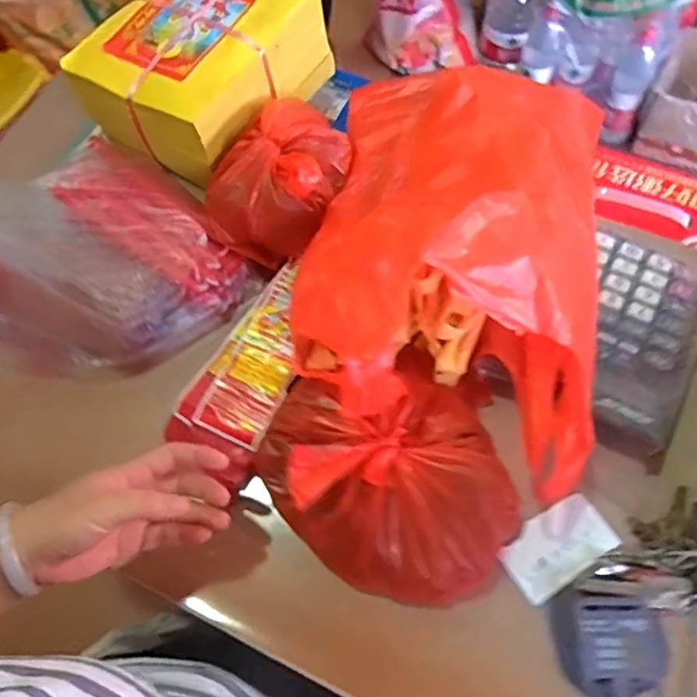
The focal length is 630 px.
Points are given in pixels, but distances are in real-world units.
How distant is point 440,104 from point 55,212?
38.9 cm

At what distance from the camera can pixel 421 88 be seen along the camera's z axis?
2.077ft

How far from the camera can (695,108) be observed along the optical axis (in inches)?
57.49

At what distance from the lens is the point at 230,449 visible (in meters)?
0.525

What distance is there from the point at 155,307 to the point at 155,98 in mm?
200

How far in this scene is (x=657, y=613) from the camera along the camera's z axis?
0.477m

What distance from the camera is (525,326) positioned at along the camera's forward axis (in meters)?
0.480

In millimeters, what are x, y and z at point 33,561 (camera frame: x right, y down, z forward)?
(-198, 134, 392)

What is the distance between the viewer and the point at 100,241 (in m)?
0.583

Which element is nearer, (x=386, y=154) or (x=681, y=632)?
(x=681, y=632)

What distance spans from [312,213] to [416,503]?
0.274 metres

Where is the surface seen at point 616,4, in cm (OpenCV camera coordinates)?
(61.0, -78.4, 142.9)

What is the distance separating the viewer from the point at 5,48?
5.185ft

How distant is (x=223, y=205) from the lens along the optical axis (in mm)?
574

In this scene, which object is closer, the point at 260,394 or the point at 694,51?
the point at 260,394

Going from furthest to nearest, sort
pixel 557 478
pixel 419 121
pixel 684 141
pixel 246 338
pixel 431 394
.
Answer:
pixel 684 141
pixel 419 121
pixel 246 338
pixel 431 394
pixel 557 478

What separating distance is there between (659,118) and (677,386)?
4.145 feet

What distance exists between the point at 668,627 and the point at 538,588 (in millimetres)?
95

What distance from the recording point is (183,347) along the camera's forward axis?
593mm

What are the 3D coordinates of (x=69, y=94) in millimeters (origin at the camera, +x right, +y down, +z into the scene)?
(-296, -269, 660)

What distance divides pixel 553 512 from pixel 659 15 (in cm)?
139.5

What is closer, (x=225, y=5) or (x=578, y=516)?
(x=578, y=516)

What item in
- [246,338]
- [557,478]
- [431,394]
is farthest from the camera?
[246,338]
